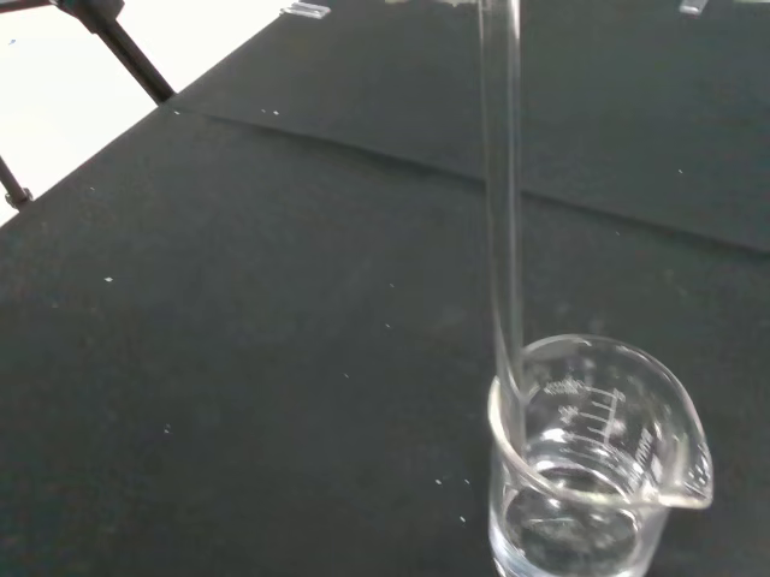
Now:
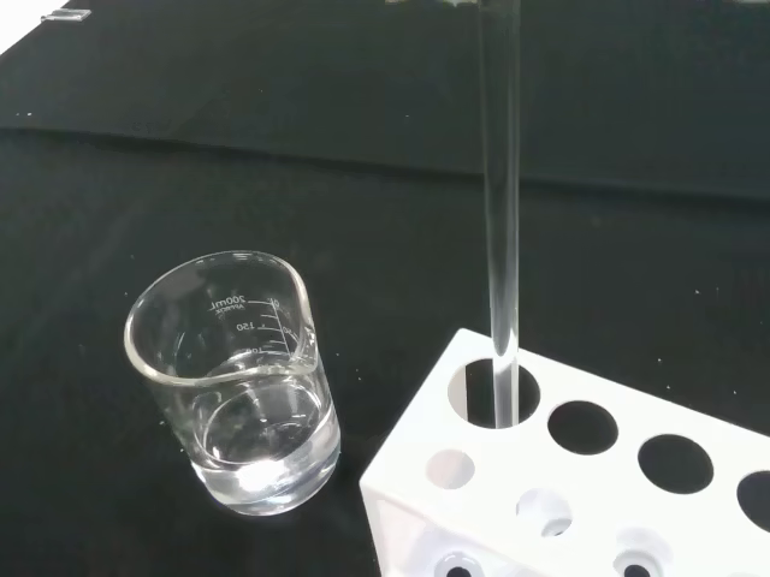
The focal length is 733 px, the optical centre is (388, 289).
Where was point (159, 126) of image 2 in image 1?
[410, 146]
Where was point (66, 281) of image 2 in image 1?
[330, 303]
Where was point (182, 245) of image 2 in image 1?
[445, 282]
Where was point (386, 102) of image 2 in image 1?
[655, 150]
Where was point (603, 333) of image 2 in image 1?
out of view
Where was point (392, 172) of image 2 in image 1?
[670, 233]
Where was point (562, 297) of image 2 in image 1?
out of view
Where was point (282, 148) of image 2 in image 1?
[542, 187]
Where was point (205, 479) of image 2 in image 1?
[516, 567]
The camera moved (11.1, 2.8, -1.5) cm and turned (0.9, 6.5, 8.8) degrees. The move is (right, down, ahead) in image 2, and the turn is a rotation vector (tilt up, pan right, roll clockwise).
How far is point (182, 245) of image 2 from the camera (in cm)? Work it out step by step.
In image 1: (445, 282)
Lens distortion: small
Without the rotation = (445, 282) rotated by (-0.9, -6.5, -8.8) degrees = (361, 291)
Parallax in x = 361 - 182 = 179 px
Pixels from centre = 361 - 388 = -27 px
Depth = (focal length × move right - pixels from centre × move ahead) / parallax = (733 × 11.1 - (-27) × (-1.5)) / 179 = (8136.3 - 40.5) / 179 = 8095.8 / 179 = 45.2 cm
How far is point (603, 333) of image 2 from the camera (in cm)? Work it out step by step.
In image 1: out of view, so can't triangulate
Estimated depth ≈ 37.6 cm
